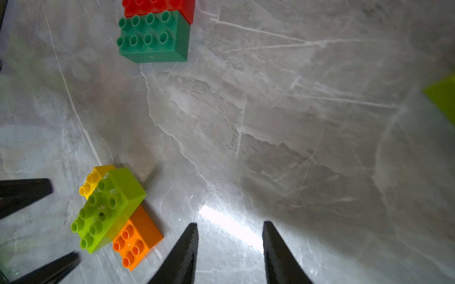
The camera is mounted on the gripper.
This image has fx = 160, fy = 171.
(1) Which vertical adjustment, up or down in the camera picture, aims the jaws straight at the dark green brick located at (153,36)?
Solution: up
(2) Tell me whether the jaws would still fall short of the dark green brick located at (153,36) once pushed 20 centimetres along their axis.
Solution: no
(3) If the gripper were to line up with the dark green brick located at (153,36), would it shift left or right?
Solution: left
